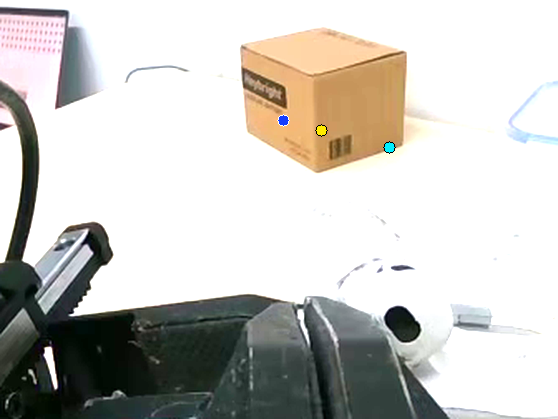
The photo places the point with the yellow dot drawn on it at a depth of 63.9 centimetres.
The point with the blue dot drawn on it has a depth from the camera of 68.2 centimetres.
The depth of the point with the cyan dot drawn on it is 68.3 centimetres.
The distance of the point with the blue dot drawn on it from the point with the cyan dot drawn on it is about 11.3 centimetres.
